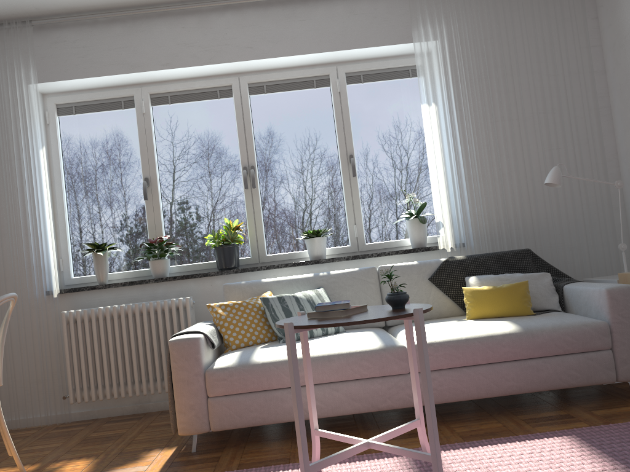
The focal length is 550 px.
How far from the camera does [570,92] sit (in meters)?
3.94

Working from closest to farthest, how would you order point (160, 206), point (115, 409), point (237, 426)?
point (237, 426), point (115, 409), point (160, 206)

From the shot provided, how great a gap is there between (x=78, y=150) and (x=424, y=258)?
2756 millimetres

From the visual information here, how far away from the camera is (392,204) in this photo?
422 cm

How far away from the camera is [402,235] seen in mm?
4216

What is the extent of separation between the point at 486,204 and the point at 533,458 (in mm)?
2078

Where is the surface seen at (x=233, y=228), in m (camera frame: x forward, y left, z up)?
(4.00, 0.60, 0.12)

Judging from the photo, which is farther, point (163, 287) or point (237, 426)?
point (163, 287)

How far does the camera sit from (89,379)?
3.74 metres

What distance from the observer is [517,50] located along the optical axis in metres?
3.97

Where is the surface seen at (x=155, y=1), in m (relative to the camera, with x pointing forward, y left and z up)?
(3.91, 1.14, 1.75)

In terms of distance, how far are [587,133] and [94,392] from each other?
3.90 meters

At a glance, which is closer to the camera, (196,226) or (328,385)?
(328,385)

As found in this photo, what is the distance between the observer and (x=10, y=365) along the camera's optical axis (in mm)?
3809

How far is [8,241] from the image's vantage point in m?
3.86

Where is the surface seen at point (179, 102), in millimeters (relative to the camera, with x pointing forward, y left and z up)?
(4222, 1045, 1105)

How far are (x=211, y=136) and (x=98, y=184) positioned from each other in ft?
3.11

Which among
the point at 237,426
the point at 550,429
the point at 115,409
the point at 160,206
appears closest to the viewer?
the point at 550,429

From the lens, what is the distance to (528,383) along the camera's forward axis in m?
2.78

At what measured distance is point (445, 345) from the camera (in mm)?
2788

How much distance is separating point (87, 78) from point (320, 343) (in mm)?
2643

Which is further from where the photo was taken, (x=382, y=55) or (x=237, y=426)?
(x=382, y=55)

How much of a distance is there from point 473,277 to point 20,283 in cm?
309
